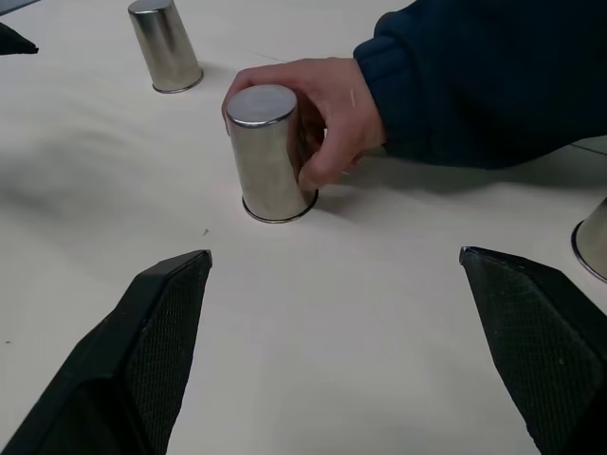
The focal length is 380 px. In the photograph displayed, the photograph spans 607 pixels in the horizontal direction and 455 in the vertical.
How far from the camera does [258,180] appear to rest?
9.97 inches

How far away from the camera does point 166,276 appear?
0.076 metres

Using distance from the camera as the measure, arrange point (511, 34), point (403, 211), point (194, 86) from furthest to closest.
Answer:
point (194, 86)
point (403, 211)
point (511, 34)

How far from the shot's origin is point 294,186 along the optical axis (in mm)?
262

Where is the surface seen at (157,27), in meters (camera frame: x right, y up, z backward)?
(-0.139, 0.197, -0.365)

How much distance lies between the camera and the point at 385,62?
0.745 feet

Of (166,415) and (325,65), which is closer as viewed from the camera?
(166,415)

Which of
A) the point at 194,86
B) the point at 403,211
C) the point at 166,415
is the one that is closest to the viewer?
the point at 166,415

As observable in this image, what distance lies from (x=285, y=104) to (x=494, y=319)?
0.182m

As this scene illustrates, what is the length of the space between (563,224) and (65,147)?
425mm

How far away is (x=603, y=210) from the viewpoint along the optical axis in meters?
0.224

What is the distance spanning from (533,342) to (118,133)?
0.388 metres

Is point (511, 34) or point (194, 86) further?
point (194, 86)

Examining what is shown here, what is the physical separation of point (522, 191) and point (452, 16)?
14.0 cm

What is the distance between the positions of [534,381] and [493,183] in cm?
24.1

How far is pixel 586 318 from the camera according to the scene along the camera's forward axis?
0.209ft

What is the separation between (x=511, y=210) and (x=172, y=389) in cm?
26.2

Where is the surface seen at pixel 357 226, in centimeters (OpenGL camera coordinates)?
(4.2, 0.1, -26.8)

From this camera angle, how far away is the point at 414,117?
23.1 cm

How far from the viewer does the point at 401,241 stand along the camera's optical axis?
255mm

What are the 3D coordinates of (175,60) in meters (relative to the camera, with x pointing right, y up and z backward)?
(-0.129, 0.176, -0.391)

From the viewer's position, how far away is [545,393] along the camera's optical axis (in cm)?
6.8

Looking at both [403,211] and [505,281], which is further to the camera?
[403,211]
